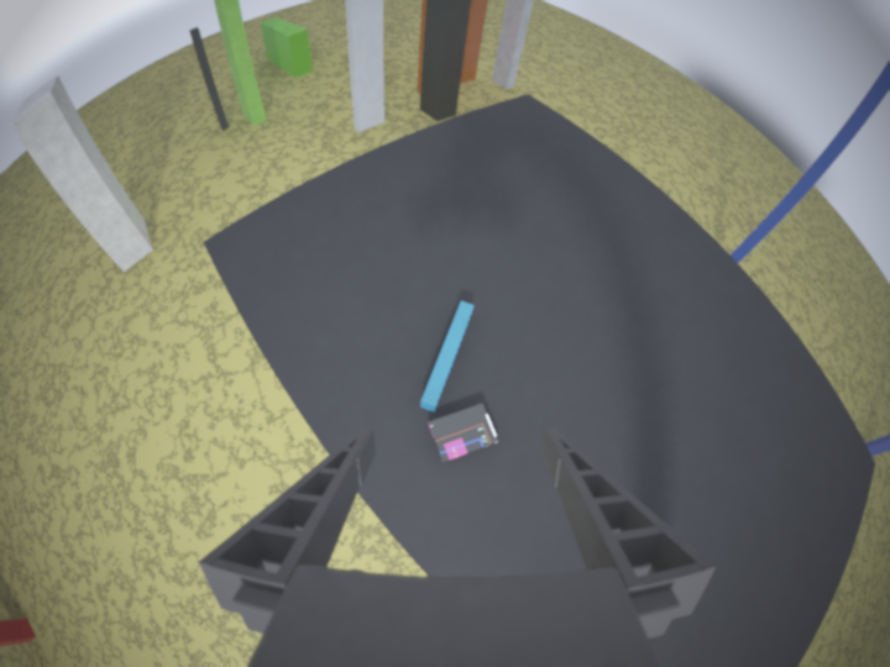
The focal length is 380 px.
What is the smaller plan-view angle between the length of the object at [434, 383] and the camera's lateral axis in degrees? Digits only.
70

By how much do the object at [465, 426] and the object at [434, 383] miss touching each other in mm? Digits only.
9

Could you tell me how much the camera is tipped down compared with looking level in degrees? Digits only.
64

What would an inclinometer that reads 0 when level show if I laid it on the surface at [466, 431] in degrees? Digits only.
0

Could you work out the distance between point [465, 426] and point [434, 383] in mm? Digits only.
51

